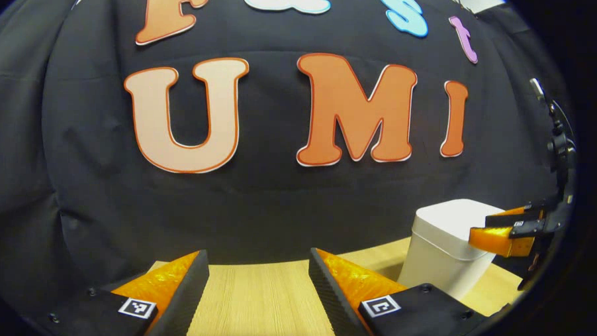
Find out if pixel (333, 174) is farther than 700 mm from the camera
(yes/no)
No

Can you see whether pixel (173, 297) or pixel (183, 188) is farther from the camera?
Pixel (183, 188)

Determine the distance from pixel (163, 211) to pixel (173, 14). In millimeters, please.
613 mm

